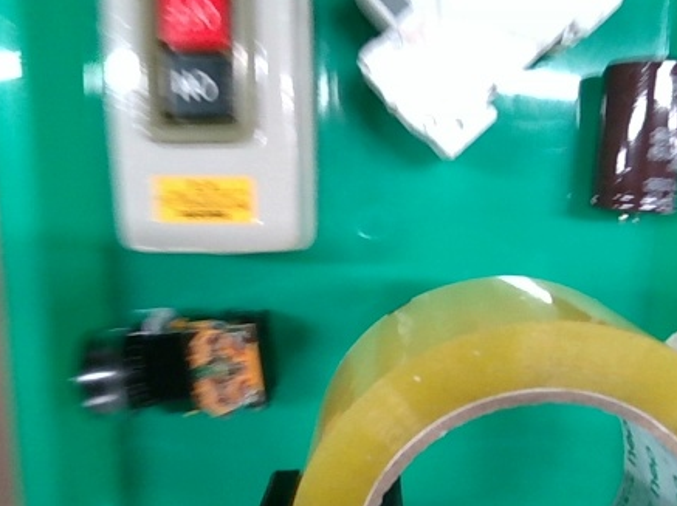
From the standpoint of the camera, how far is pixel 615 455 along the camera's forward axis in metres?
0.241

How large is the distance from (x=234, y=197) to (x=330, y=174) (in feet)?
0.168

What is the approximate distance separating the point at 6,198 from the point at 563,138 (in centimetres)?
20.5

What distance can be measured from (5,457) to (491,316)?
236 millimetres

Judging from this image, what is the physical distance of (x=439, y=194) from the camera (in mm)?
232

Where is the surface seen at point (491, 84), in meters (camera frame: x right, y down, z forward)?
(0.050, -0.055, 0.194)

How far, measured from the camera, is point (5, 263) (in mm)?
225

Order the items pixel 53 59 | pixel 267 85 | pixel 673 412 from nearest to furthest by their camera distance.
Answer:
pixel 673 412, pixel 267 85, pixel 53 59

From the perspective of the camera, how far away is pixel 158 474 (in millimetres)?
258

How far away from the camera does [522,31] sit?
7.53 inches

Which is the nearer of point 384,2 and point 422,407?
point 422,407

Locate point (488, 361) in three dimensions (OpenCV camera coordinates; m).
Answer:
(0.030, 0.021, 0.116)

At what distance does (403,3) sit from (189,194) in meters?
0.091

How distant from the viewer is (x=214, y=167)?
19.3cm

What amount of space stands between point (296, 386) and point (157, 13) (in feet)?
0.480

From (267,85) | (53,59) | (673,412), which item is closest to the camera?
(673,412)

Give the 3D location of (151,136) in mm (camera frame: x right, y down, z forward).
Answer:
(-58, -36, 193)

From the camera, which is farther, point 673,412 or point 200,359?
point 200,359

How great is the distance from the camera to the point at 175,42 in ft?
0.614

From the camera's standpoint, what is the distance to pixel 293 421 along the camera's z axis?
251 millimetres

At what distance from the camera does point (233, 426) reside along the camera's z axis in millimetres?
253

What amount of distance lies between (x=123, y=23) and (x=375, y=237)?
113mm
